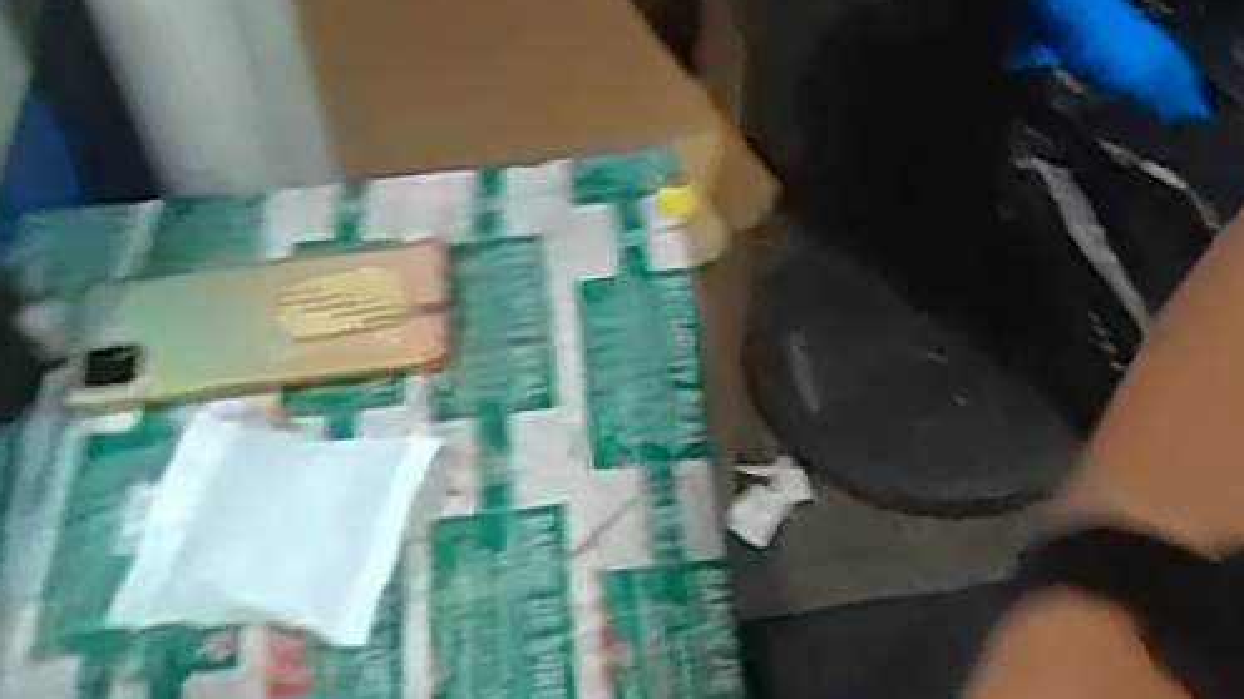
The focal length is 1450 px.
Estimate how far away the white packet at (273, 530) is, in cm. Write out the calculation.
Opposite edges: (108, 624), (439, 441)
Actual size across the view ≈ 15.2 cm
Size in the image = √((439 - 108)² + (624 - 441)²) = 378 px
Distance = focal length · actual size / size in the image = 1450 · 15.2 / 378 = 58.3 cm
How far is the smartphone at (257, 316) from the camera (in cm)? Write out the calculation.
Opposite edges: (76, 350), (448, 301)
Actual size across the view ≈ 16.9 cm
Size in the image = √((448 - 76)² + (350 - 301)²) = 375 px
Distance = focal length · actual size / size in the image = 1450 · 16.9 / 375 = 65.3 cm
